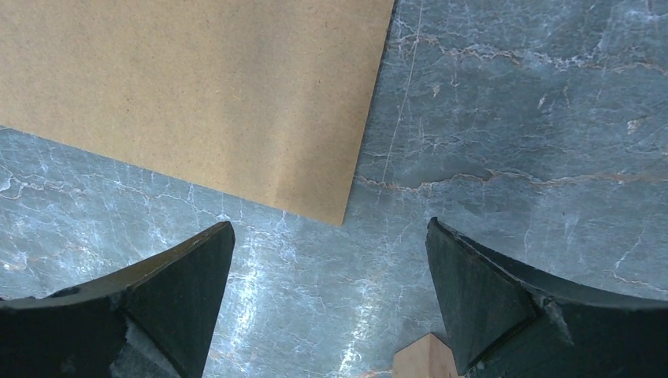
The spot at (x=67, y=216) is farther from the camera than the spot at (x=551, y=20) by 0.106 metres.
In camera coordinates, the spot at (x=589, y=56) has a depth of 0.120 metres.
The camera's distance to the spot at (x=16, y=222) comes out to 0.240 metres.
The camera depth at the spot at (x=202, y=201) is 0.190 metres.
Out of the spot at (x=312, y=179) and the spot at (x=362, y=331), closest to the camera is the spot at (x=312, y=179).
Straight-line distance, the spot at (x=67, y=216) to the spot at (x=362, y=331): 0.206 metres.
